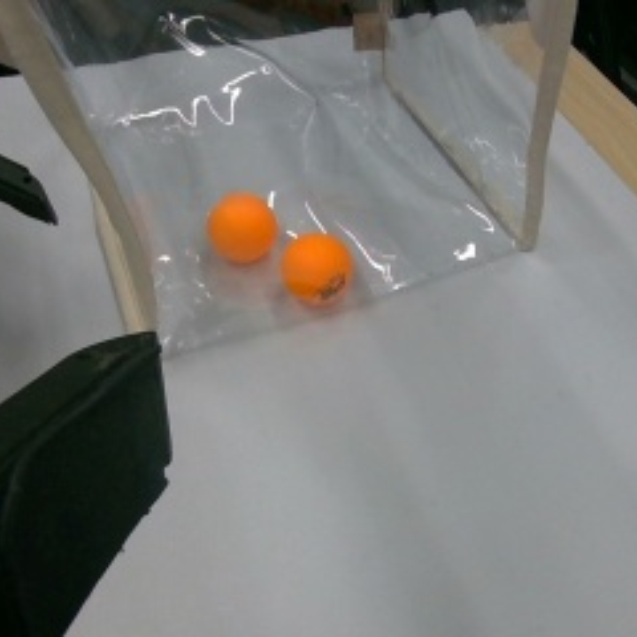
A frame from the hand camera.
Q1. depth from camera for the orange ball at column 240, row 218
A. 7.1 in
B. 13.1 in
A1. B.

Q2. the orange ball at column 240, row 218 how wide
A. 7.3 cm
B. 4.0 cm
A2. B.

